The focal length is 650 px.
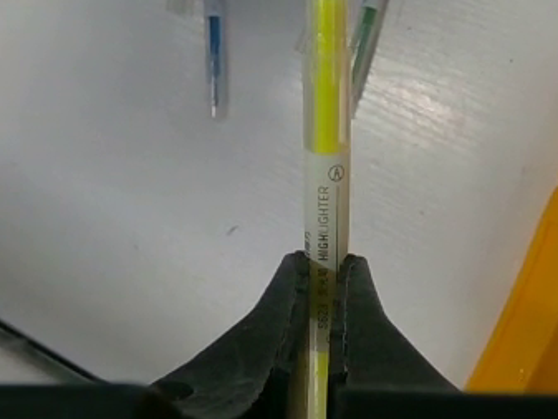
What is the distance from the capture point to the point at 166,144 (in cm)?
35.6

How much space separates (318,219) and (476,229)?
186 mm

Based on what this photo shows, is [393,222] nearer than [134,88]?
Yes

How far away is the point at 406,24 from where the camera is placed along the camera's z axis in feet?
1.009

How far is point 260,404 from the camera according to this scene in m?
0.068

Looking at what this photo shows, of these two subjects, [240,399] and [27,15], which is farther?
[27,15]

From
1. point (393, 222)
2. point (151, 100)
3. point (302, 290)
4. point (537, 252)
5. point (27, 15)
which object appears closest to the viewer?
point (302, 290)

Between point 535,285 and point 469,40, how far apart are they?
0.392 feet

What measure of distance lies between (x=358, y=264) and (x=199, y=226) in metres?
0.221

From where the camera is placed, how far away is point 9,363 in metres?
0.391

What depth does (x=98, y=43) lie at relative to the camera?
0.370 m

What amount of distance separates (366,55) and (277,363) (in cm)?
25.0

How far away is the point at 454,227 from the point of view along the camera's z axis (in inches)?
11.87

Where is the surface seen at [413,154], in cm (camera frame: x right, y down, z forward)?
(6.5, -2.6, 30.8)

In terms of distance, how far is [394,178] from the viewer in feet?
1.022

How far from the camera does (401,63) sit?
12.16 inches

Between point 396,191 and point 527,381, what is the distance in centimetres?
10.6

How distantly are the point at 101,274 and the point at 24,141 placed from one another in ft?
0.298

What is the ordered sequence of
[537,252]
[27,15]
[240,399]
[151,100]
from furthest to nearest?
[27,15], [151,100], [537,252], [240,399]

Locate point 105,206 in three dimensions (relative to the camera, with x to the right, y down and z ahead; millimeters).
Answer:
(-95, -2, 371)

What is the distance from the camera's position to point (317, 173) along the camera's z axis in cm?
13.1

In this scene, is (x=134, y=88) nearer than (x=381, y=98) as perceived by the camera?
No

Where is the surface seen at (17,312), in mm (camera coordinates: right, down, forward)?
(-149, 59, 394)
